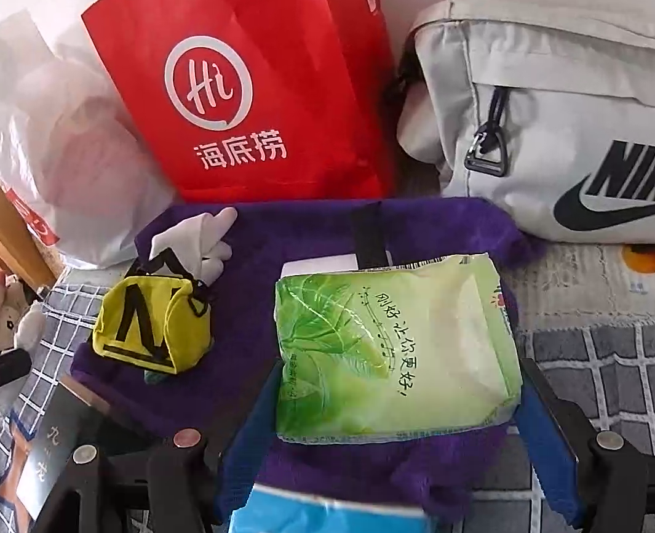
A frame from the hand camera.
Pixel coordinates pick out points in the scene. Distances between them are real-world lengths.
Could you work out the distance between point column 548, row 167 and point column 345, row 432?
approximately 21.0 cm
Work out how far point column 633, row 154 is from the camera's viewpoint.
approximately 17.5 cm
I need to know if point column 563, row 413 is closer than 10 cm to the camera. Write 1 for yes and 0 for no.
1
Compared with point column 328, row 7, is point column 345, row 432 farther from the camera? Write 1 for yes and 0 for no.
0
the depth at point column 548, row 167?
approximately 21.2 cm
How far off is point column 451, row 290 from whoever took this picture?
approximately 11.3 cm
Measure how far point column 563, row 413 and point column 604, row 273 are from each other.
approximately 21.2 cm
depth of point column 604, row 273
approximately 22.3 cm
